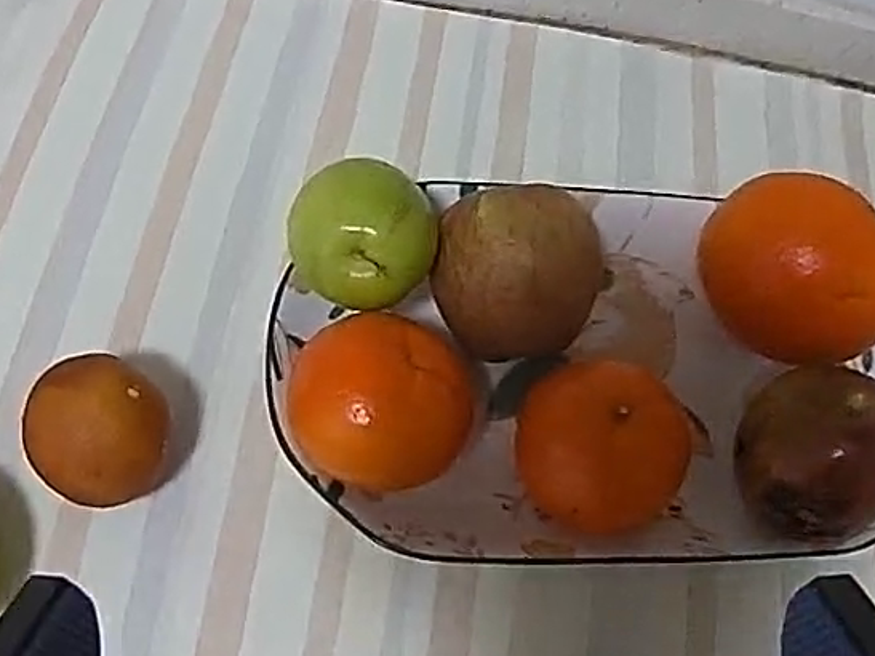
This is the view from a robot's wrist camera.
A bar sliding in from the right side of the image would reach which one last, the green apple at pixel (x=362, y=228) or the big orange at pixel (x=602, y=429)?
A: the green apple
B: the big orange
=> A
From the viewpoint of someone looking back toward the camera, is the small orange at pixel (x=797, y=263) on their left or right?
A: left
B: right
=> A
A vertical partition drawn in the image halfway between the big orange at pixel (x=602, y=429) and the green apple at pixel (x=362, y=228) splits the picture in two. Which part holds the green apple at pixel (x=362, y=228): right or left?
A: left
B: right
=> A
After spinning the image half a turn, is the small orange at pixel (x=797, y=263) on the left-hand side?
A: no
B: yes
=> B
